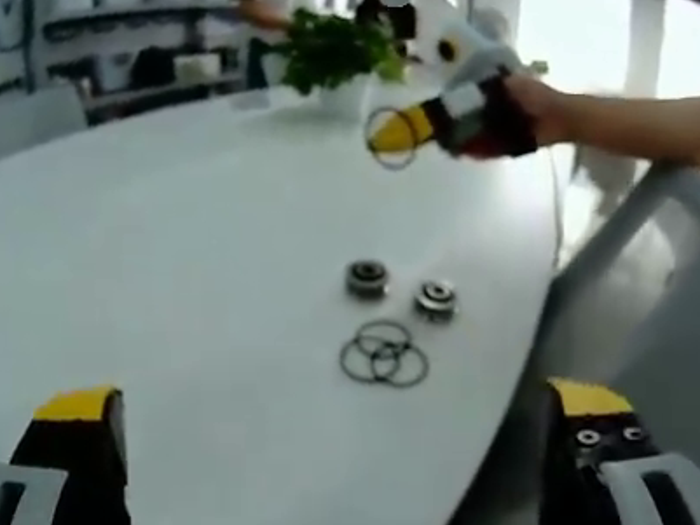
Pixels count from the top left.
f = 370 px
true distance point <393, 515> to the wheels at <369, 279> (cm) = 20.8
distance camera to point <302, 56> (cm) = 81.6
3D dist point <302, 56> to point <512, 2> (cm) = 482.9
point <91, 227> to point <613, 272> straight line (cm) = 61.3
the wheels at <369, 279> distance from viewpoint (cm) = 33.9
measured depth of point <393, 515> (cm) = 17.8
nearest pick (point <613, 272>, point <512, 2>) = point <613, 272>
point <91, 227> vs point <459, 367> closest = point <459, 367>
